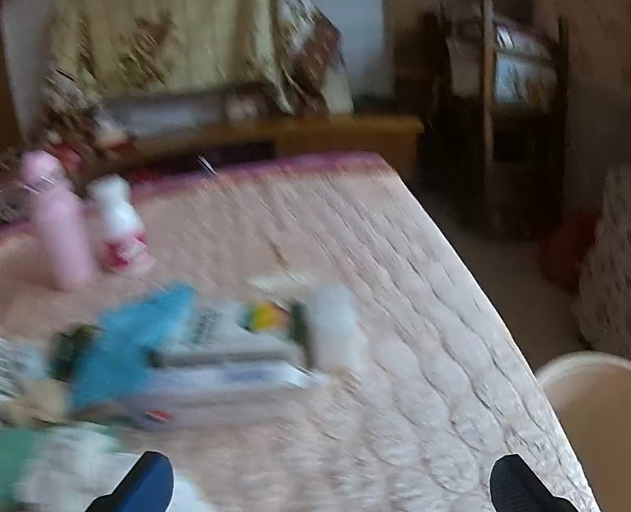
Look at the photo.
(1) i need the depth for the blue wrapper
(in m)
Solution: The camera is 0.212m from the blue wrapper.
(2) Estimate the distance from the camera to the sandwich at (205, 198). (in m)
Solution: I can't find the sandwich in this picture.
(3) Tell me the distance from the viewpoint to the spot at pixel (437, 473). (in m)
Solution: I'd estimate 0.182m.
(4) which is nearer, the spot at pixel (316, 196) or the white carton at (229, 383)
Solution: The white carton at (229, 383) is nearer.
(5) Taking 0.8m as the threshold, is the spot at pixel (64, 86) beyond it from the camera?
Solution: yes
